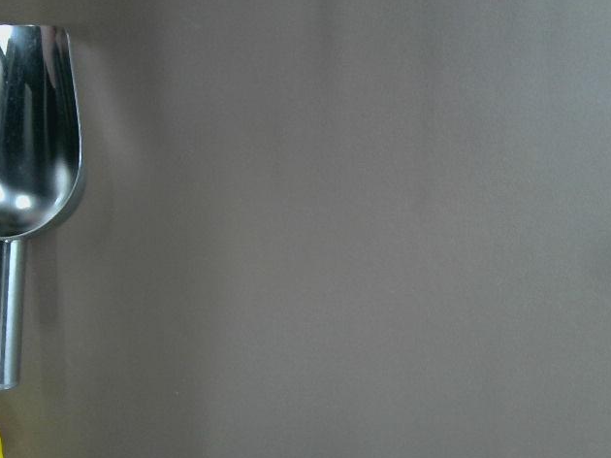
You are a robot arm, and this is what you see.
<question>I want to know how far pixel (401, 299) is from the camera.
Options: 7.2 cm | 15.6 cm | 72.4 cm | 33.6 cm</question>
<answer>33.6 cm</answer>
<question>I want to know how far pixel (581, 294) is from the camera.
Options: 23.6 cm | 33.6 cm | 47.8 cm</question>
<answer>33.6 cm</answer>
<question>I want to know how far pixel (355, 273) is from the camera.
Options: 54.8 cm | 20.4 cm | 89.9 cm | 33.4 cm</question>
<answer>33.4 cm</answer>
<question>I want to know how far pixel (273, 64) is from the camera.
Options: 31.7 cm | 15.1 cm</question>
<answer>31.7 cm</answer>
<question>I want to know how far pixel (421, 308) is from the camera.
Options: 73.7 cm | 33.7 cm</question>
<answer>33.7 cm</answer>
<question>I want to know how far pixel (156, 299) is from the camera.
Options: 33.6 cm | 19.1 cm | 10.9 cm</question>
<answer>33.6 cm</answer>
